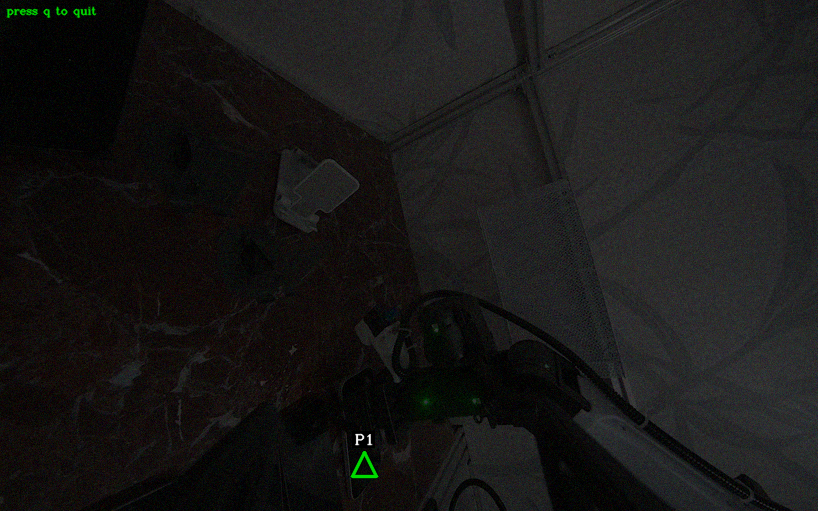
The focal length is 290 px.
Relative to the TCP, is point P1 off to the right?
nope
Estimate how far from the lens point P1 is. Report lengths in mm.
405
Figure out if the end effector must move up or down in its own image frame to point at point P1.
down
